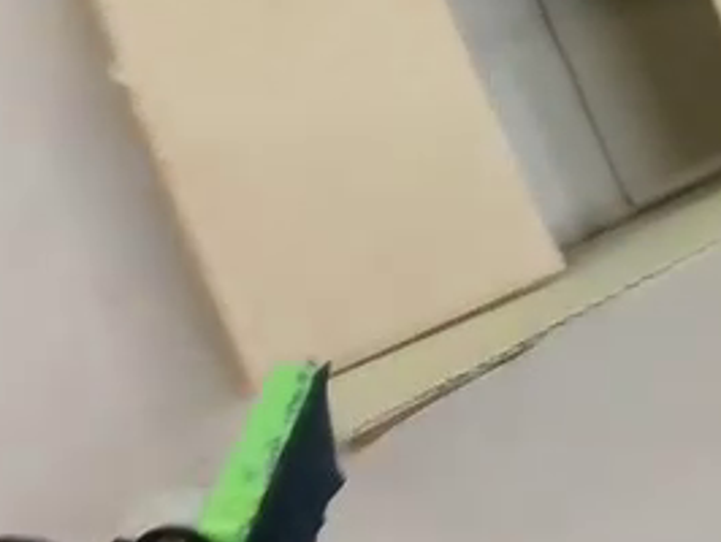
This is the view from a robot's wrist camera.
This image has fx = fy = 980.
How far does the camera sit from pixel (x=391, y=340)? 376 millimetres
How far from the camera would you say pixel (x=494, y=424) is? 508 millimetres
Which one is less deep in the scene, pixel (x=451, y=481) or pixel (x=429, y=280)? pixel (x=429, y=280)
